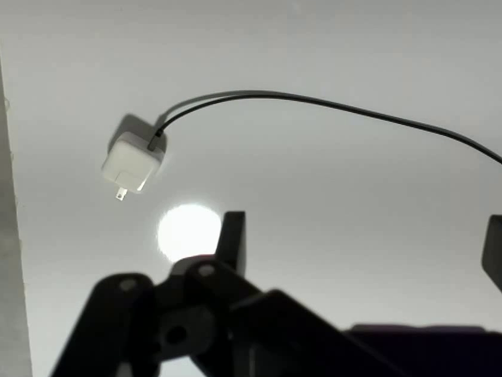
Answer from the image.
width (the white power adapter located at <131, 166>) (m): 0.042
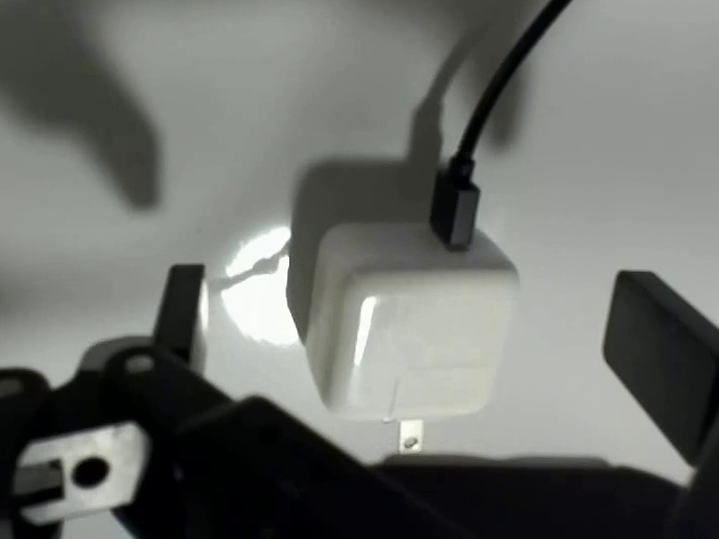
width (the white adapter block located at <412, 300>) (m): 0.046
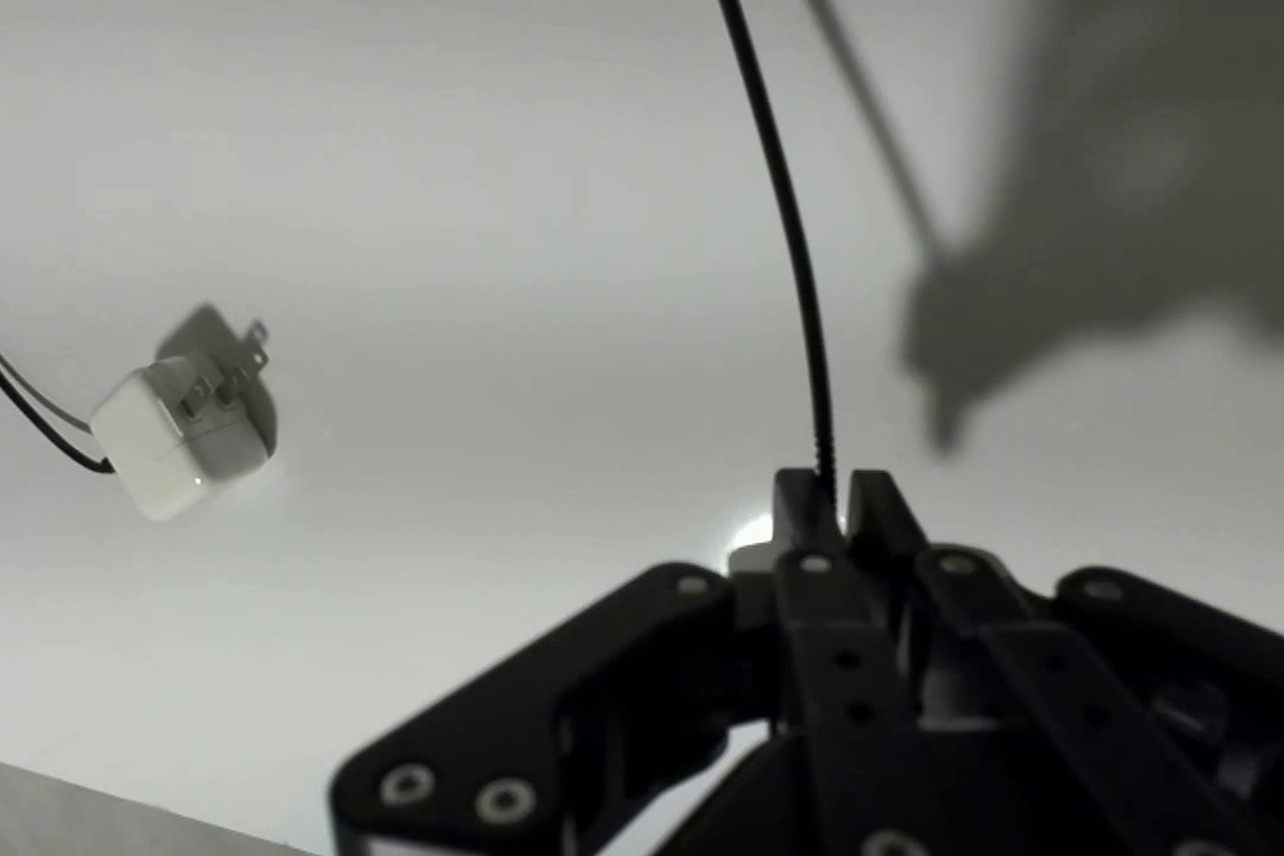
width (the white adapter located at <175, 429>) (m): 0.050
